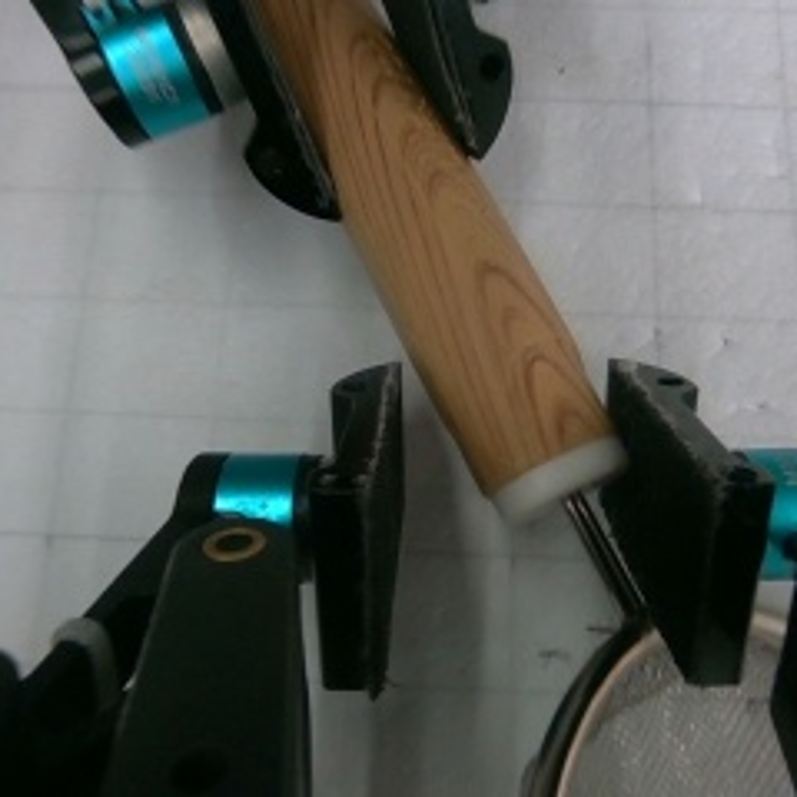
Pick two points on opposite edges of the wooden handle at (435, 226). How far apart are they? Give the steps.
Actual size ≈ 1.9 cm
Edge pixels: (367, 264), (490, 197)
Size in the image = √((490 - 367)² + (264 - 197)²) = 140 px
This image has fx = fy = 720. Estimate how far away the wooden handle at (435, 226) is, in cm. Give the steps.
Distance from the camera = focal length · actual size / size in the image = 720 · 1.9 / 140 = 9.8 cm
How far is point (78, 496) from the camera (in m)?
0.113
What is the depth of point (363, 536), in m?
0.068
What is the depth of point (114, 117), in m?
0.091
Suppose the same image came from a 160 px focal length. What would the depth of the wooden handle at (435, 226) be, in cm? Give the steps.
Distance from the camera = focal length · actual size / size in the image = 160 · 1.9 / 140 = 2.2 cm
